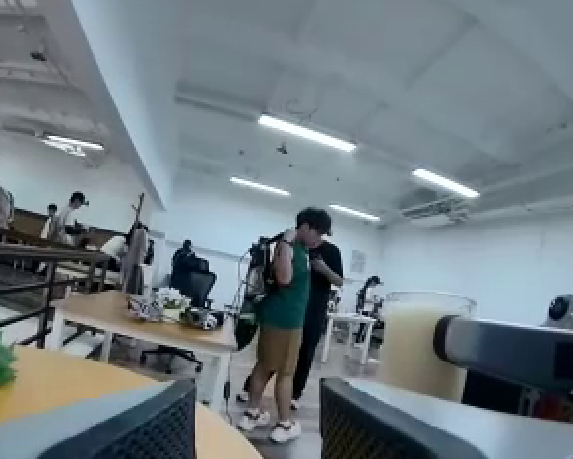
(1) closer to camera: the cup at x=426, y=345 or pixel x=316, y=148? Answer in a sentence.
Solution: The cup at x=426, y=345 is nearer the lens.
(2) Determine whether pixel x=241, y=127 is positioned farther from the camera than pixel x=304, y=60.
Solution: Yep
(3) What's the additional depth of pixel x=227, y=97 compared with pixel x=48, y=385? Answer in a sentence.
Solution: Pixel x=227, y=97 is 11.7 ft farther back.
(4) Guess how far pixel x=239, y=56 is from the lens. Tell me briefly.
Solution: Roughly 10.8 ft from the viewpoint.
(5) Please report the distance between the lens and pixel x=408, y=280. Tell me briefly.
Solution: Roughly 20.2 ft.
